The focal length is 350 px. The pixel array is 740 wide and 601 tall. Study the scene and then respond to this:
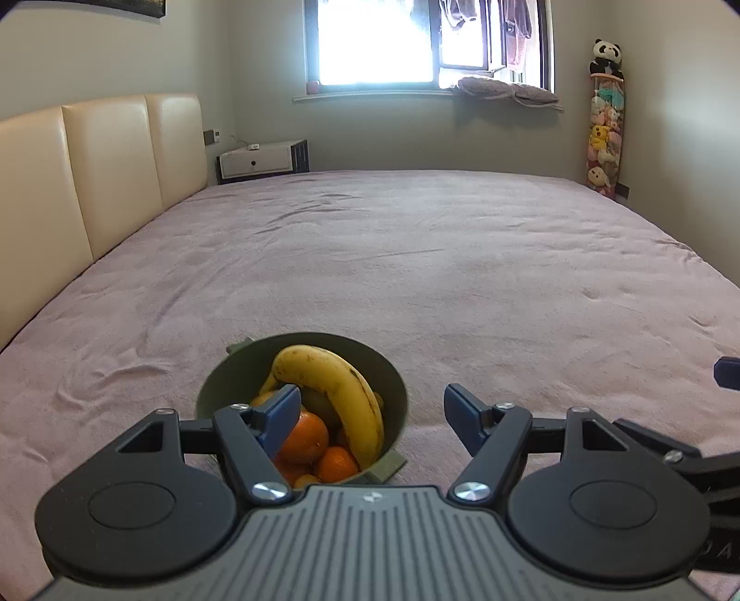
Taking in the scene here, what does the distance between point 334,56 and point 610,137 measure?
2.027 m

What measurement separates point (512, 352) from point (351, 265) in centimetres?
36.9

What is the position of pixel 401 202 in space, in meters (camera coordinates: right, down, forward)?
(0.093, -0.335, 1.055)

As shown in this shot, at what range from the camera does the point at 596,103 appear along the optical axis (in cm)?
172.3

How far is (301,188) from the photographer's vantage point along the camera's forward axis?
4.270 ft

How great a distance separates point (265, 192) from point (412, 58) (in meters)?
1.621

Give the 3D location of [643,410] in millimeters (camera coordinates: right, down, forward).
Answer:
(339, 128, 319)

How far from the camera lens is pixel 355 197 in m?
1.132

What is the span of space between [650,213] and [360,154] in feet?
6.634

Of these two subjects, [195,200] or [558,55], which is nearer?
[195,200]

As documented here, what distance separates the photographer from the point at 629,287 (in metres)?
0.571

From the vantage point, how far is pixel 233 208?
113.5 cm

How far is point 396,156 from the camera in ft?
7.056

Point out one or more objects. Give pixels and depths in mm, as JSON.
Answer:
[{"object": "green bowl", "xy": [213, 393], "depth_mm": 308}, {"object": "pink bed cover", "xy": [416, 278], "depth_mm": 631}, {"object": "banana", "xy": [342, 389], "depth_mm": 297}]

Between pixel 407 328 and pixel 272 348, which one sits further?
pixel 407 328

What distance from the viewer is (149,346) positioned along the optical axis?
18.76 inches

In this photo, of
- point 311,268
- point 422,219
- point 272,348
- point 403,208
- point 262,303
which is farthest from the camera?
point 403,208

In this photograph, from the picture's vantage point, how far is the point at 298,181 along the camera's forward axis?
4.622 ft
